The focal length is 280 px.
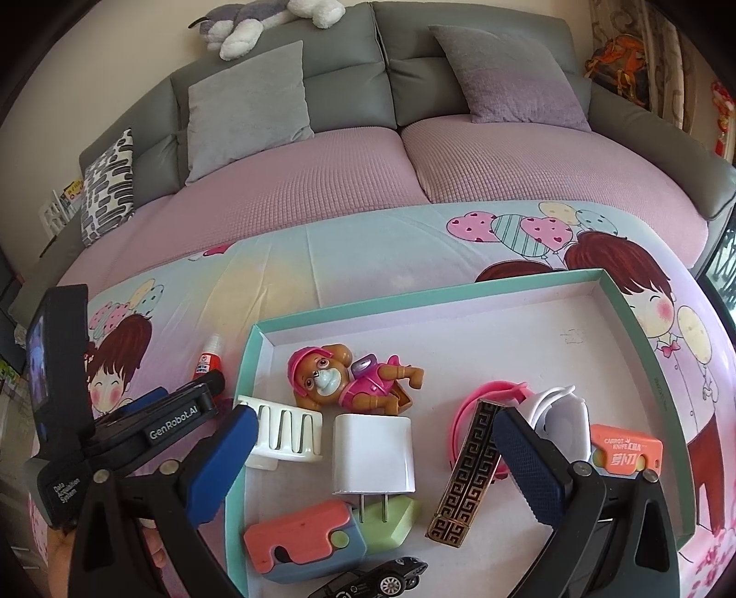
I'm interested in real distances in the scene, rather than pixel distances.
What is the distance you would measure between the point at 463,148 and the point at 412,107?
396 millimetres

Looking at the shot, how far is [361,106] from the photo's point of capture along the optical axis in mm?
656

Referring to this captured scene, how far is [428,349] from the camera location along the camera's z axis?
7.75 inches

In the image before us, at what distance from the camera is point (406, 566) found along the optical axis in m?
0.097

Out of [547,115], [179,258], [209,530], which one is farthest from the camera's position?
[547,115]

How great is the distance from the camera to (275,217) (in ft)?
1.275

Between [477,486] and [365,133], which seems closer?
[477,486]

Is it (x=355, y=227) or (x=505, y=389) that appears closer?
(x=505, y=389)

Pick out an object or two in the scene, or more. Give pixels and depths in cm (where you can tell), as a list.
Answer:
- box (460,293): 19.6 cm
- black toy car (382,579)
- white charger (372,455): 13.0 cm
- toy pup (341,376): 16.5 cm
- pink ring (487,396)
- coral-and-blue block (304,548): 11.4 cm

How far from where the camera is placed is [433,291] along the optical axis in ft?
0.636

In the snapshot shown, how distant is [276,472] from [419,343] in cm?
13.4

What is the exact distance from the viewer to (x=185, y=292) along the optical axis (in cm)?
29.5

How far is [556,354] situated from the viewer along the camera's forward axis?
17.4cm

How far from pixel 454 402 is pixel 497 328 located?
6.7cm

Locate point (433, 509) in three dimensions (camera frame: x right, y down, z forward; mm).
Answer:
(34, 104, 133)

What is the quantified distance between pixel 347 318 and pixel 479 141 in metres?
0.486

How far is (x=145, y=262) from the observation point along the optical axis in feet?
1.358

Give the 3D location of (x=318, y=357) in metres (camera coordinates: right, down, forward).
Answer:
(-0.034, 0.020, 0.172)
